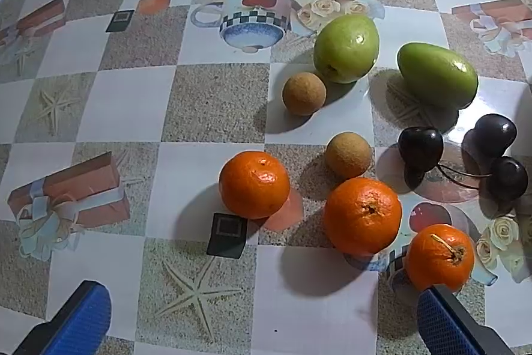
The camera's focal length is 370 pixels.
Operator: the orange at (x=362, y=209), width
Give it in cm. Number only.
Robot: 3.8
Operator: The orange at (x=362, y=209) is how far from the camera (cm)? Number only.
Robot: 17.0
